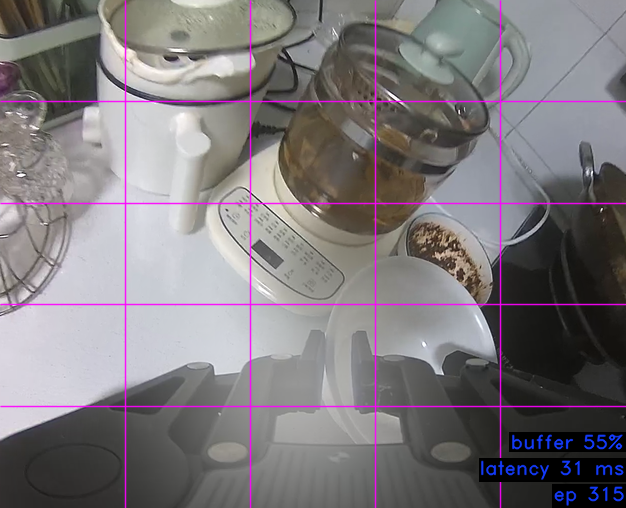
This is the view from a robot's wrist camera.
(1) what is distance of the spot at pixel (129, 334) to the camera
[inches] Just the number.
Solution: 11.5
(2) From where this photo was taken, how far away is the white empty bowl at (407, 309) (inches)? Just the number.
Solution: 7.7
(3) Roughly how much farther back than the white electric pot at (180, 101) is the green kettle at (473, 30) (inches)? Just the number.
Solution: 8.2
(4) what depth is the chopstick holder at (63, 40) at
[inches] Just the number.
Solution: 10.5
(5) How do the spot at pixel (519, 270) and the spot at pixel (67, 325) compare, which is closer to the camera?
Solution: spot at pixel (67, 325)
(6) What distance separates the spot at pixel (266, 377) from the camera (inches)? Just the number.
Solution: 3.7
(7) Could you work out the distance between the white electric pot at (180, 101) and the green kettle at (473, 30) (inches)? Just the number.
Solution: 18.2
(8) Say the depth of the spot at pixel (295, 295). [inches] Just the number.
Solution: 13.1
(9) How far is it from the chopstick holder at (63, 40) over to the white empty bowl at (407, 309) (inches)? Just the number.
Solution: 15.3
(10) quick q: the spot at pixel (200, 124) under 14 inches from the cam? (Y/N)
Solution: Y
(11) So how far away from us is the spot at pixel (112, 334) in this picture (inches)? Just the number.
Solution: 11.3
